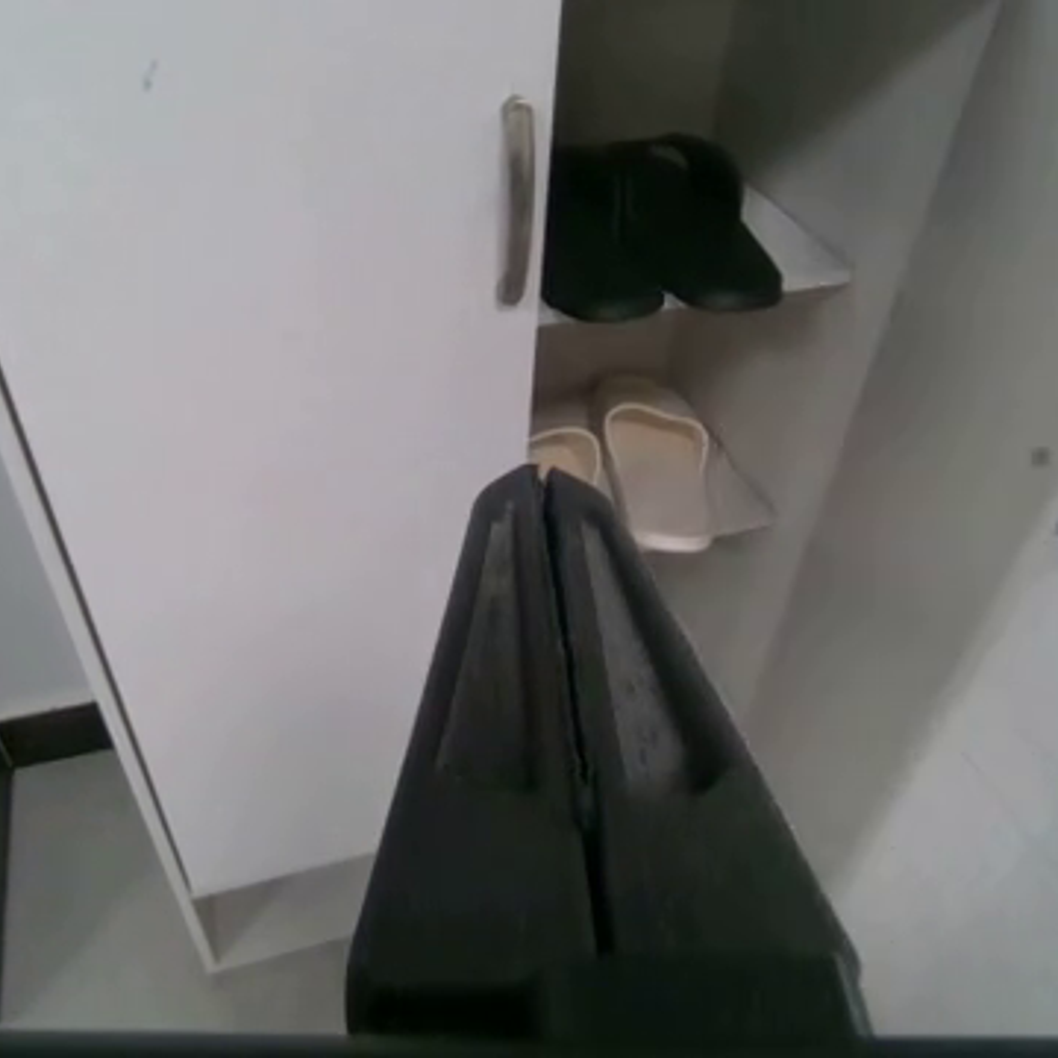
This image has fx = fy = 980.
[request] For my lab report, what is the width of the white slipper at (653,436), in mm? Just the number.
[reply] 82
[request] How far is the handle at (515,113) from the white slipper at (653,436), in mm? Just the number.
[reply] 425
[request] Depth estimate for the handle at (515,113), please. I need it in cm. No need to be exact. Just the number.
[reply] 38
